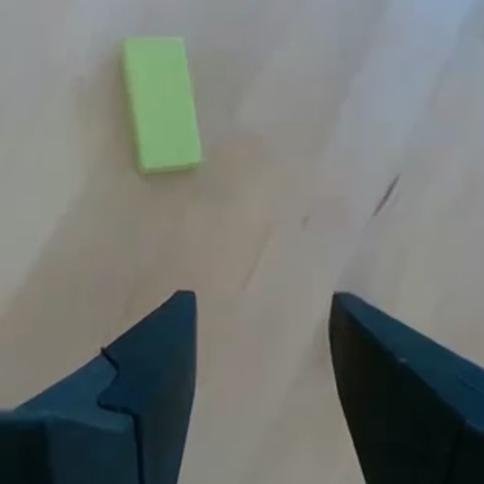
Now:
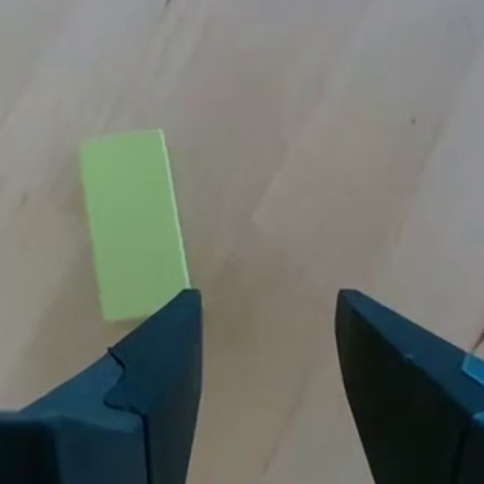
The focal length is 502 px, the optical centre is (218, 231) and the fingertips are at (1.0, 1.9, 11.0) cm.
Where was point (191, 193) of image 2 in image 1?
[200, 89]
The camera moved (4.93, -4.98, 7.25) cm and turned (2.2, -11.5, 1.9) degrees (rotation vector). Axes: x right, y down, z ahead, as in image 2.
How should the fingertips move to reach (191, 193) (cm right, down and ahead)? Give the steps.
In image 1: (200, 89)
Lens distortion: small
Without the rotation = (200, 89) rotated by (-2.2, 11.5, -1.9) degrees = (297, 107)
Disparity in x = 297 − 191 = 106 px
Pixels from centre = 297 − 218 = 79 px
Depth = (focal length × move right − pixels from centre × move ahead) ÷ disparity = (502 × 4.93 − 79 × 7.25) ÷ 106 = (2474.86 − 572.75) ÷ 106 = 1902.11 ÷ 106 = 17.9 cm
Right of the camera = (x − centre x) × depth ÷ focal length = (191 − 218) × 17.9 ÷ 502 = -1.0 cm
Down from the camera = (y − centre y) × depth ÷ focal length = (193 − 231) × 17.9 ÷ 502 = -1.4 cm
From the fingertips = (right, down, depth) − fingertips = (-1.0, -1.4, 17.9) − (1.0, 1.9, 11.0) = (-2.0, -3.3, 6.9) cm
If I closed now, would that point be between the fingertips? no
